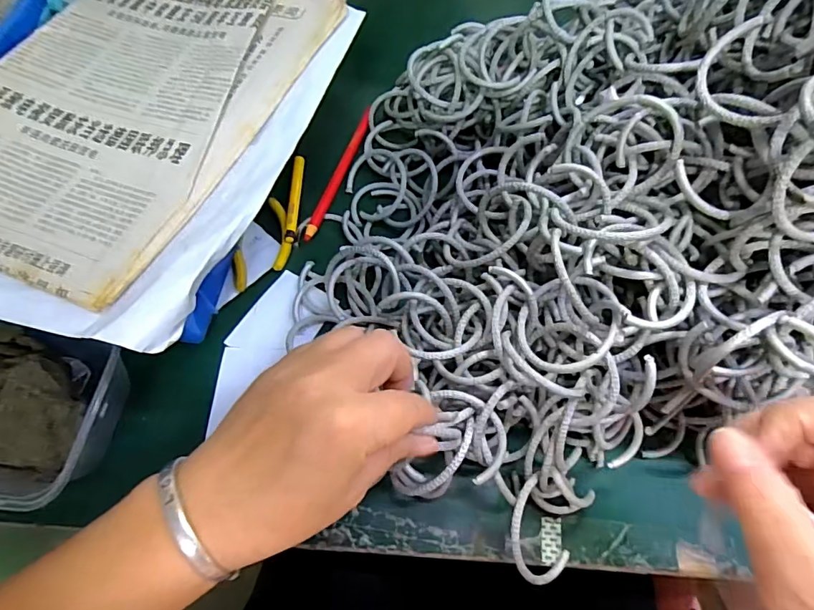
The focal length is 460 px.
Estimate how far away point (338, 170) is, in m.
0.397
